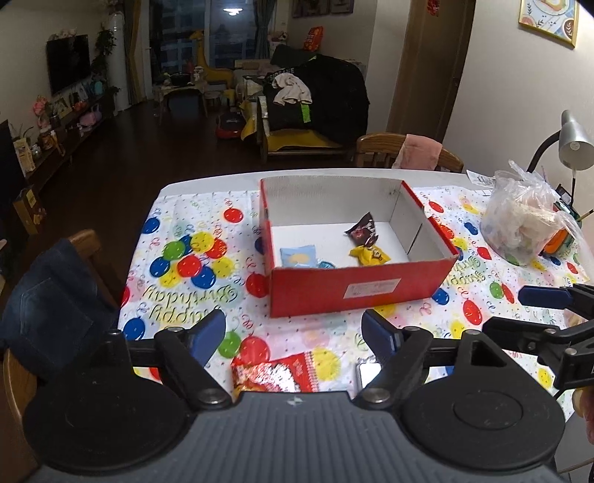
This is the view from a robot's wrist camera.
**What distance separates the dark brown packet at (x=361, y=231) from the camera? A rough figure will do. Don't use digits.**
five hundred seven millimetres

**Find which of the spot at (x=188, y=49) and the red cardboard box at (x=356, y=288) lies farther from the camera.**
the spot at (x=188, y=49)

**Tell me how far it is between the dark brown packet at (x=361, y=231) and the yellow packet at (x=371, y=255). A rough figure will do. Don't use digits.**
sixty millimetres

**The red snack bag at (x=277, y=373) and the yellow packet at (x=371, y=255): which one is nearer to the camera?**
the red snack bag

**Report the depth value at the light blue packet at (x=298, y=257). A rough figure will do. Don't use digits.**
four hundred sixty-seven millimetres

